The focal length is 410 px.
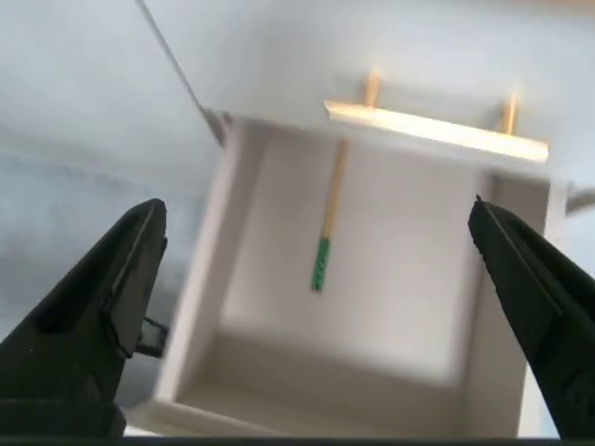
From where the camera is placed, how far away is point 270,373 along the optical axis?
534 mm

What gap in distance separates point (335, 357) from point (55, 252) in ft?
2.46

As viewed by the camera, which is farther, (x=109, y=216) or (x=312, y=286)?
(x=109, y=216)

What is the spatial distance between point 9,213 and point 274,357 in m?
0.82

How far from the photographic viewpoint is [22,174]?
3.225ft

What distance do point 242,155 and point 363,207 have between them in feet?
0.66

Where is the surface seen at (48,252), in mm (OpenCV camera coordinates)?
(-591, 70, 940)

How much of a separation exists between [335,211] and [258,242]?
11.5 centimetres

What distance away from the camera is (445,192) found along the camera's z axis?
560 millimetres

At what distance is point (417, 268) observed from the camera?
551mm

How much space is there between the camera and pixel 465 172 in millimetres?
561

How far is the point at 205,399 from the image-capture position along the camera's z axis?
1.482ft

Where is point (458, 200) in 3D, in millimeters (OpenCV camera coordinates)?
(221, -31, 558)

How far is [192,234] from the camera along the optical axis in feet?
3.06

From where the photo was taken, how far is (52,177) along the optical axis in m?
0.98

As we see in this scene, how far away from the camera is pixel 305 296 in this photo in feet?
1.81

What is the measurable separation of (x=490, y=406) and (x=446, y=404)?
0.09 metres

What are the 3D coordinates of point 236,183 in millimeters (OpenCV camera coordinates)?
(-70, -44, 457)

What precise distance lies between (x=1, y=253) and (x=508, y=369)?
1.07 metres

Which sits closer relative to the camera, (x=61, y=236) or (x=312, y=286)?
(x=312, y=286)
